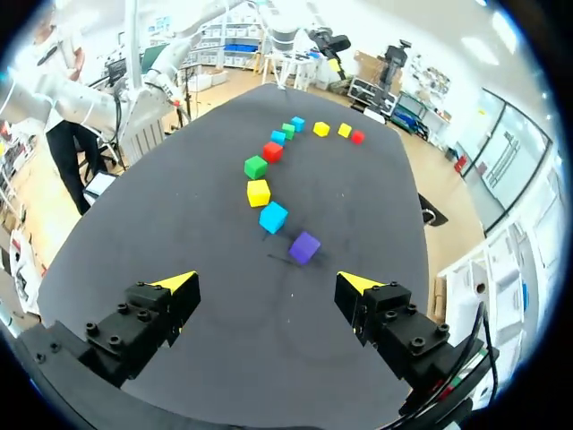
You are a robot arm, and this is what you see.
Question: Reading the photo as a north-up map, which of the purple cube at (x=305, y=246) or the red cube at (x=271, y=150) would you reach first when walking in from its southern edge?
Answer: the purple cube

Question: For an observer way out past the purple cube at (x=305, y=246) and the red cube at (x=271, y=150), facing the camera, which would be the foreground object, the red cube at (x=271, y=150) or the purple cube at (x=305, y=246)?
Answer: the red cube

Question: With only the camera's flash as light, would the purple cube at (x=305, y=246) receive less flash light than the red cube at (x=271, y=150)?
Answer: no

